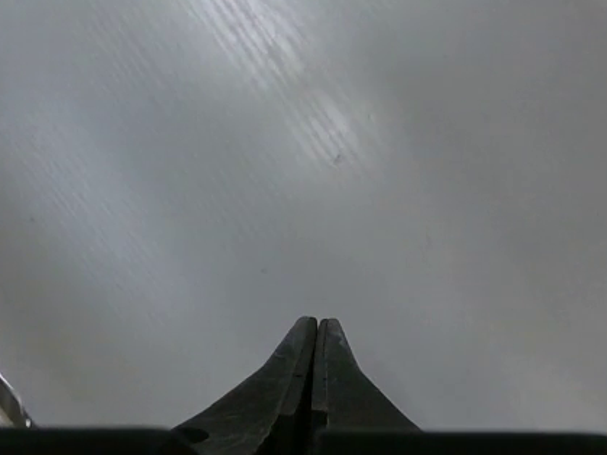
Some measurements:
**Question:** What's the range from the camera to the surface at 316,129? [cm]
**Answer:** 26.6 centimeters.

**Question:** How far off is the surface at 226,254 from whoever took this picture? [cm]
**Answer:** 27.0 centimeters.

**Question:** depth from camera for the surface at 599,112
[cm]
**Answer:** 25.1 centimeters.

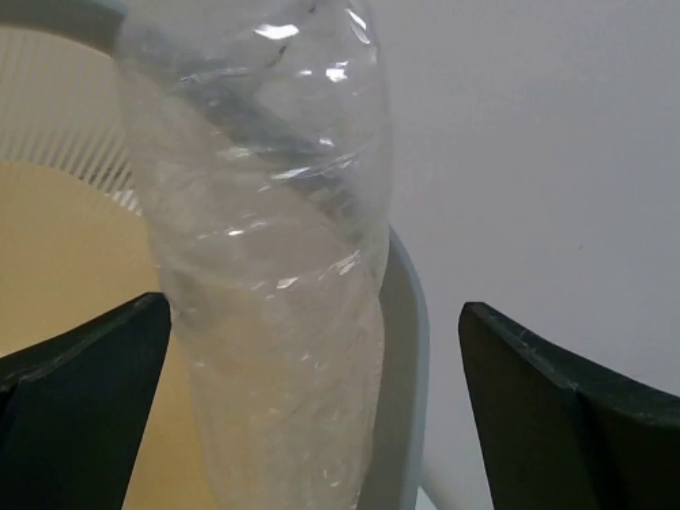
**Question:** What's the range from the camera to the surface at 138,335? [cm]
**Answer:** 12.9 centimeters.

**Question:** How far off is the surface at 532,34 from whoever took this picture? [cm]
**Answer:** 46.5 centimeters.

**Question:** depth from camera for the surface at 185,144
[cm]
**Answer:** 28.7 centimeters.

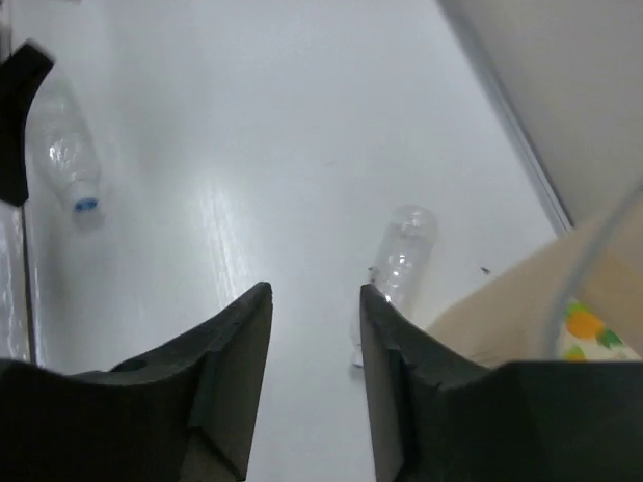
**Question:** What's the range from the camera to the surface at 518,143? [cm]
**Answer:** 66.7 centimeters.

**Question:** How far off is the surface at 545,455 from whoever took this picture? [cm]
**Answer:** 2.9 centimeters.

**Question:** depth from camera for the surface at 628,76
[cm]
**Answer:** 51.0 centimeters.

